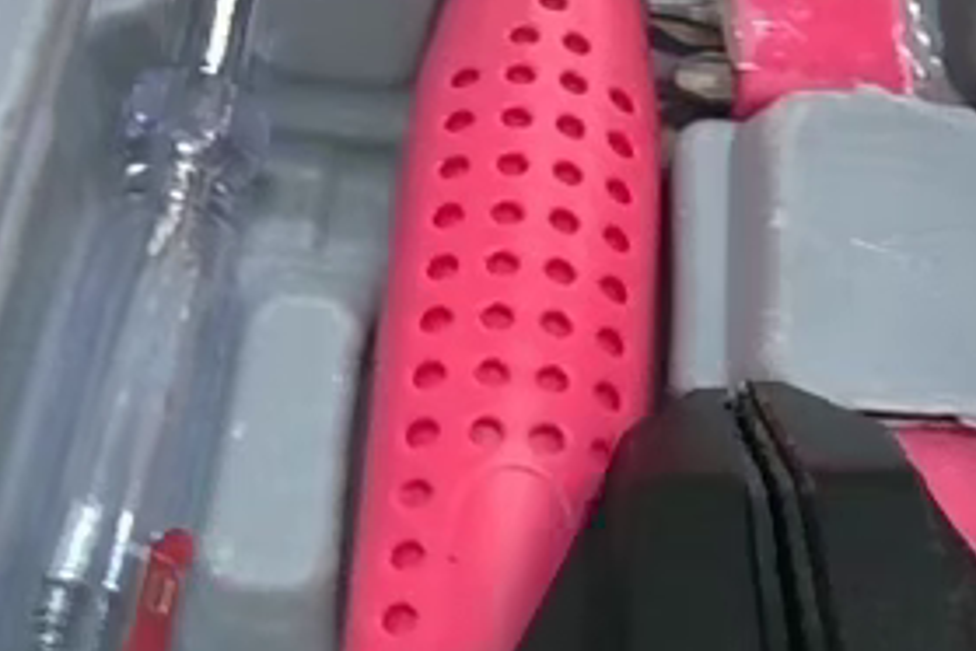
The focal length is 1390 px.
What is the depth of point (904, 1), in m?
0.130
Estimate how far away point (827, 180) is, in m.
0.115
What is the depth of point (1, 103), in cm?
11.0
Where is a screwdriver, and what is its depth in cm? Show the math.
Location: (515, 313)
Edges: (380, 342), (649, 384)
Size in the image = sqrt((649 - 380)**2 + (384 - 342)**2) = 272 px
Real size ~ 2.1 cm
Depth = focal length * real size / size in the image = 1390 * 2.1 / 272 = 10.7 cm
